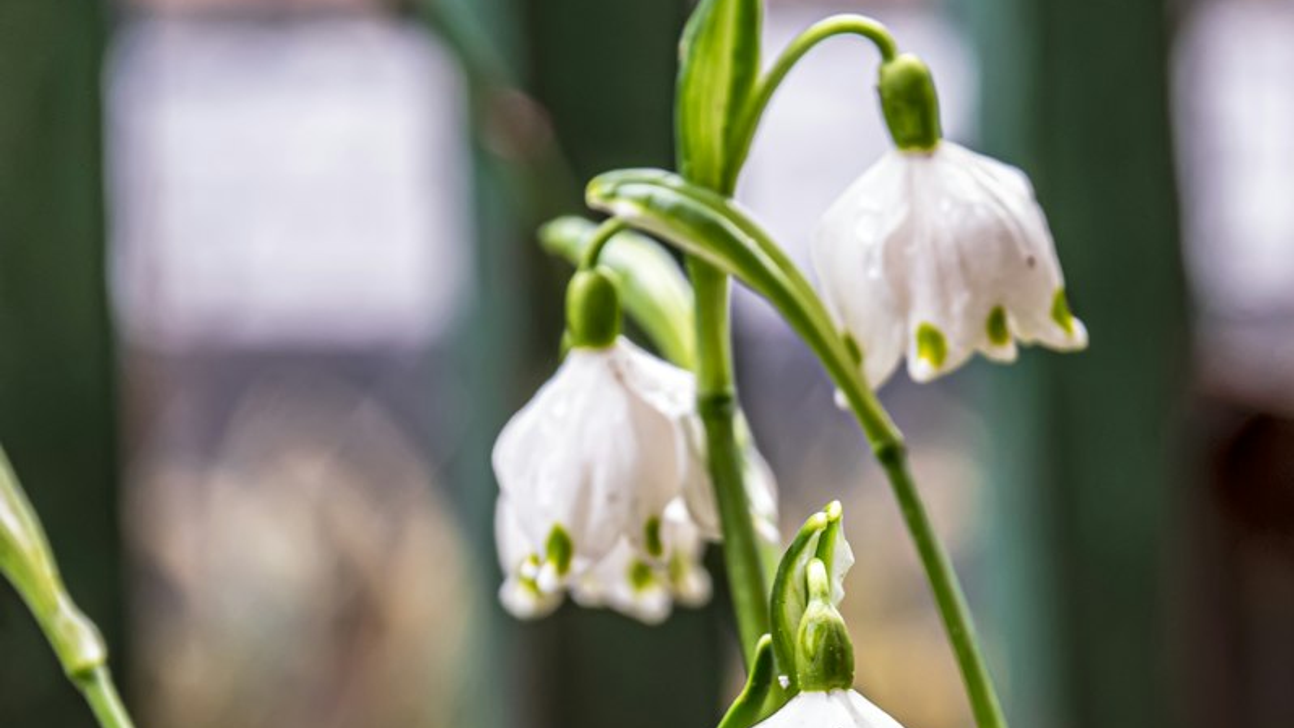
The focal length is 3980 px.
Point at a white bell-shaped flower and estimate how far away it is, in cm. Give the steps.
Location: (604, 477)
Edges: (602, 603), (607, 276)
Size in pixels = sqrt((607 - 602)^2 + (603 - 276)^2) = 327 px
Real size: about 2.9 cm
Distance from the camera = focal length * real size / size in pixels = 3980 * 2.9 / 327 = 35.3 cm
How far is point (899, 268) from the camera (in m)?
0.352
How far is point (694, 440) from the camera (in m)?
0.364
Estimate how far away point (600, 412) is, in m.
0.354
